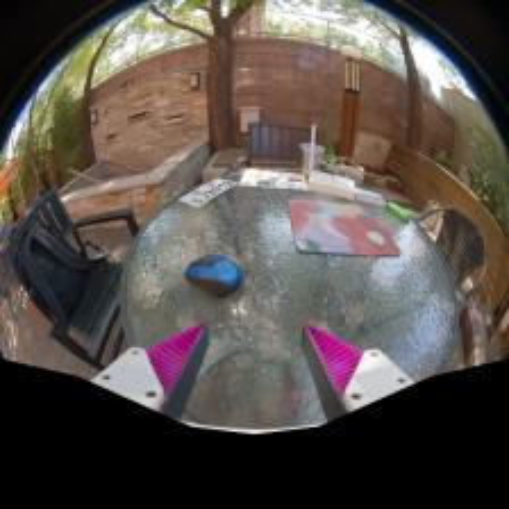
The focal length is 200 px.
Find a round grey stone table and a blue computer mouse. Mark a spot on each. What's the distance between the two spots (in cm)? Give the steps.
Round grey stone table: at (273, 307), depth ~ 27.4 cm
Blue computer mouse: at (214, 276), depth ~ 28.2 cm
Offset across the image ~ 9.6 cm
Depth offset = 28.2 - 27.4 = 0.8 cm
Total distance = sqrt(offset across the image**2 + depth offset**2) = sqrt(9.6**2 + 0.8**2) = 9.6 cm
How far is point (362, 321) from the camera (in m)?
0.250
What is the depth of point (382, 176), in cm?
267.3
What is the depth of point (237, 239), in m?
0.385
